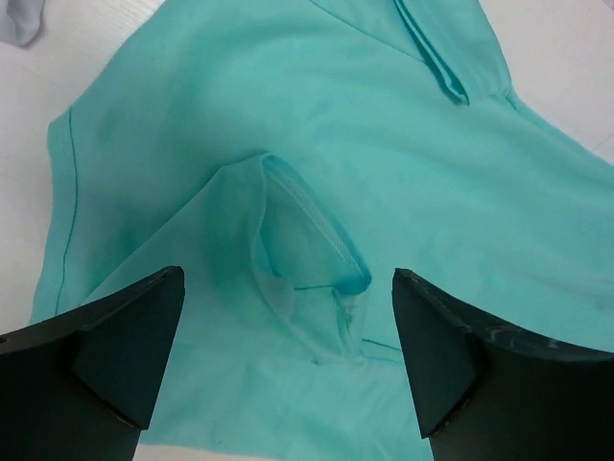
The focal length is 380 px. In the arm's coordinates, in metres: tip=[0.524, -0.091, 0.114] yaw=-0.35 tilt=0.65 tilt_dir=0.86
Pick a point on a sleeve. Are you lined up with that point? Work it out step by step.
Sleeve: pixel (307, 225)
Spot straight below the gripper: (254, 220)
Offset right in the image ≈ 0.035 m
Offset up in the image ≈ -0.005 m
Image right, in the arm's axes = (cos(yaw), sin(yaw)) = (cos(-0.35), sin(-0.35)) = (0.939, -0.343)
Image up, in the arm's axes = (-sin(yaw), cos(yaw)) = (0.343, 0.939)
Move = offset right · image right + offset up · image up = 0.035 · (0.939, -0.343) + (-0.005) · (0.343, 0.939) = (0.031, -0.017) m
Target = tip + move = (0.524, -0.091) + (0.031, -0.017) = (0.555, -0.108) m
Length of the move = √(0.031² + (-0.017)²) = 0.035 m
Lined up (within 0.02 m)? 0.035 ≥ 0.02, so no
